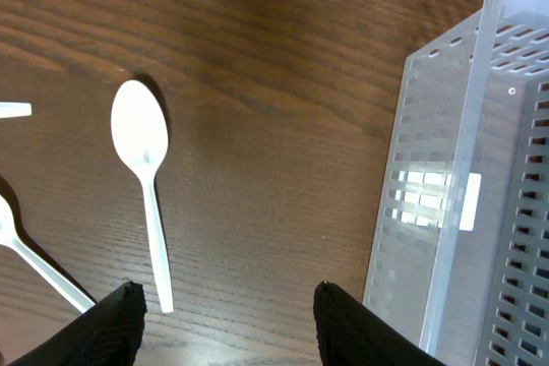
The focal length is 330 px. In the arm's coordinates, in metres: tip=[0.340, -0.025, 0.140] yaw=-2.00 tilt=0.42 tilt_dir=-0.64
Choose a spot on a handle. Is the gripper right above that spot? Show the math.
Handle: at (155, 228)
Going straight down, the gripper lands at: (206, 218)
Gap right in the image ≈ -0.037 m
Gap up in the image ≈ -0.007 m
Image right, in the arm's axes = (cos(yaw), sin(yaw)) = (cos(-2.00), sin(-2.00)) = (-0.416, -0.909)
Image up, in the arm's axes = (-sin(yaw), cos(yaw)) = (0.909, -0.416)
Move = gap right * image right + gap up * image up = -0.037 * (-0.416, -0.909) + (-0.007) * (0.909, -0.416) = (0.009, 0.037) m
Goal = tip + move = (0.340, -0.025) + (0.009, 0.037) = (0.349, 0.012) m
Distance to move = sqrt(0.009^2 + 0.037^2) = 0.038 m
Lined up (within 0.02 m)? 0.038 >= 0.02, so no
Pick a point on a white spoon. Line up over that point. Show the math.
White spoon: at (138, 127)
Going straight down, the gripper lands at: (206, 218)
Gap right in the image ≈ -0.047 m
Gap up in the image ≈ 0.065 m
Image right, in the arm's axes = (cos(yaw), sin(yaw)) = (cos(-2.00), sin(-2.00)) = (-0.416, -0.909)
Image up, in the arm's axes = (-sin(yaw), cos(yaw)) = (0.909, -0.416)
Move = gap right * image right + gap up * image up = -0.047 * (-0.416, -0.909) + 0.065 * (0.909, -0.416) = (0.079, 0.016) m
Goal = tip + move = (0.340, -0.025) + (0.079, 0.016) = (0.419, -0.009) m
Distance to move = sqrt(0.079^2 + 0.016^2) = 0.081 m
Lined up already (within 0.02 m)? 0.081 >= 0.02, so no
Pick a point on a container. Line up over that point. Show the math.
Container: at (458, 290)
Going straight down, the gripper lands at: (206, 218)
Gap right in the image ≈ 0.204 m
Gap up in the image ≈ -0.059 m
Image right, in the arm's axes = (cos(yaw), sin(yaw)) = (cos(-2.00), sin(-2.00)) = (-0.416, -0.909)
Image up, in the arm's axes = (-sin(yaw), cos(yaw)) = (0.909, -0.416)
Move = gap right * image right + gap up * image up = 0.204 * (-0.416, -0.909) + (-0.059) * (0.909, -0.416) = (-0.138, -0.161) m
Goal = tip + move = (0.340, -0.025) + (-0.138, -0.161) = (0.202, -0.186) m
Distance to move = sqrt((-0.138)^2 + (-0.161)^2) = 0.212 m
Lined up already (within 0.02 m)? 0.212 >= 0.02, so no
